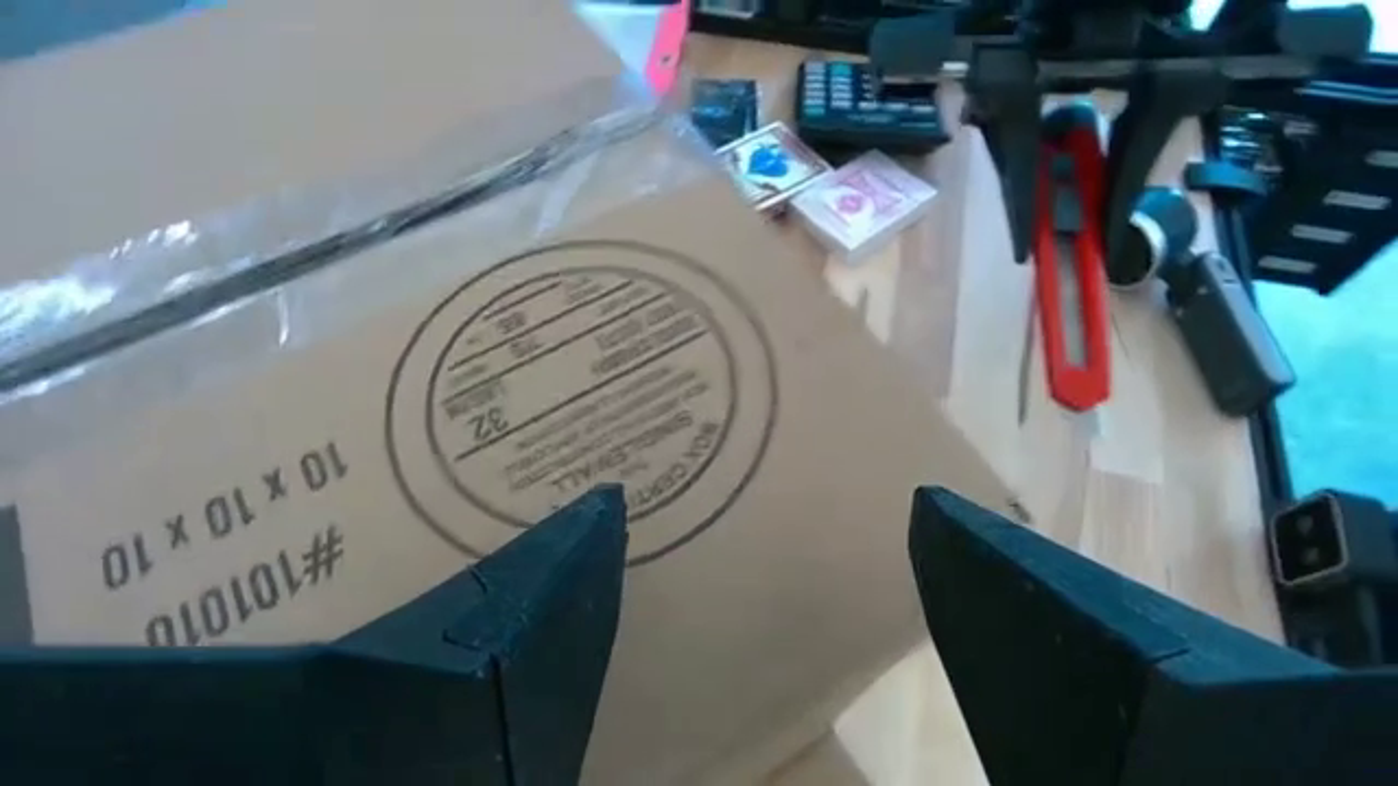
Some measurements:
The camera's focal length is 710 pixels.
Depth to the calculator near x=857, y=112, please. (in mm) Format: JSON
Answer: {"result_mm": 573}
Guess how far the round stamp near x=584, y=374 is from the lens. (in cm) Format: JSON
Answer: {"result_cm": 15.8}
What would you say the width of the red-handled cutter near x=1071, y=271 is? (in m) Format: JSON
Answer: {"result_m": 0.028}
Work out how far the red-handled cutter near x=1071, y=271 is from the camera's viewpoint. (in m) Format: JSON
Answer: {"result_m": 0.311}
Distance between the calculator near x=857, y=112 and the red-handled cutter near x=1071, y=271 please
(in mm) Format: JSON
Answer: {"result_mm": 319}
